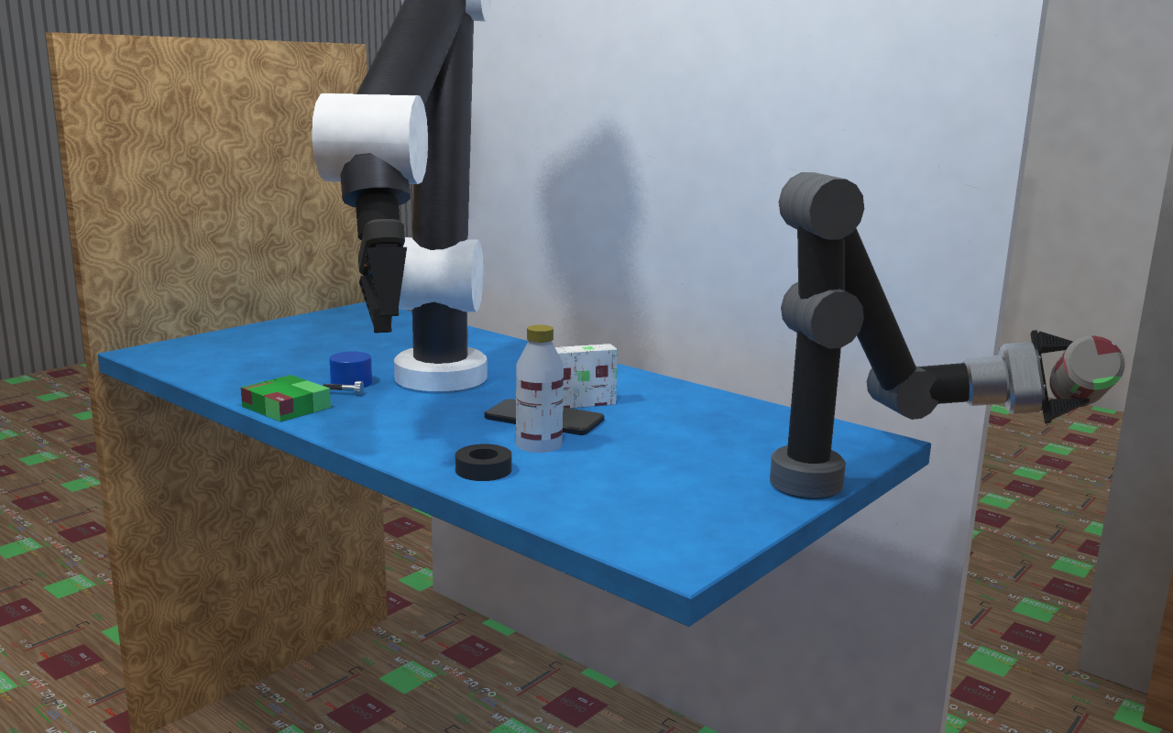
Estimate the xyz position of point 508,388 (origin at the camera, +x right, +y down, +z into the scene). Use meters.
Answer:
(-0.108, 0.030, 1.404)

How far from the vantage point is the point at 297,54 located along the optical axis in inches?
65.98

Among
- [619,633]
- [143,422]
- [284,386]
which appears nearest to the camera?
[284,386]

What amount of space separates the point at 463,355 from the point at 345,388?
16.5 centimetres

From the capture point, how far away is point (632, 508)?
1032 mm

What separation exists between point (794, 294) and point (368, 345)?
30.81 inches

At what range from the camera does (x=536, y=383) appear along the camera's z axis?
3.770 ft

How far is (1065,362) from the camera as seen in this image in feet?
3.71

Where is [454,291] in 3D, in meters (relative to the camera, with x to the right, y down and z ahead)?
(-0.175, -0.099, 1.347)

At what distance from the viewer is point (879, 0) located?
51.95 inches

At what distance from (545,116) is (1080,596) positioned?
1.57 m

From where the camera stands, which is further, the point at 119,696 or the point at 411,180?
the point at 119,696

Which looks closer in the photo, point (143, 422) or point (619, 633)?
point (143, 422)

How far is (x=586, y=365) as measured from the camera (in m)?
1.31

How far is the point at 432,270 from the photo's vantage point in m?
1.34

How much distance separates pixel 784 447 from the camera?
1108 millimetres

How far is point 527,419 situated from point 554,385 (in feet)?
0.17
